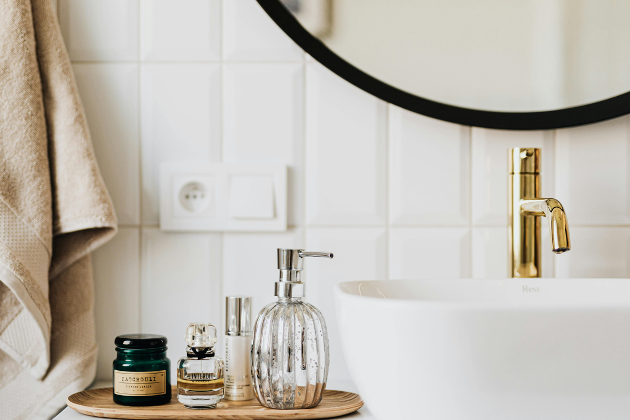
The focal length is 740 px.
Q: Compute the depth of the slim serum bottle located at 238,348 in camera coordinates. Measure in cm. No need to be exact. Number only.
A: 81
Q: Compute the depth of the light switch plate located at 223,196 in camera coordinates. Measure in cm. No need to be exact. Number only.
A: 94
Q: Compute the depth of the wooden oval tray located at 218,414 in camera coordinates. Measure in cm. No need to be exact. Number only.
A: 75
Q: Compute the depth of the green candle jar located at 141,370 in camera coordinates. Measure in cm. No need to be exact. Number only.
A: 78
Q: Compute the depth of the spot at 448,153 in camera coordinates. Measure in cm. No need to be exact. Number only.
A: 95
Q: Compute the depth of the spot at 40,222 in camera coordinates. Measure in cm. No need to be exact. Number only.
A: 83
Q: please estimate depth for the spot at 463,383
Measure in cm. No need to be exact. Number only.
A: 64
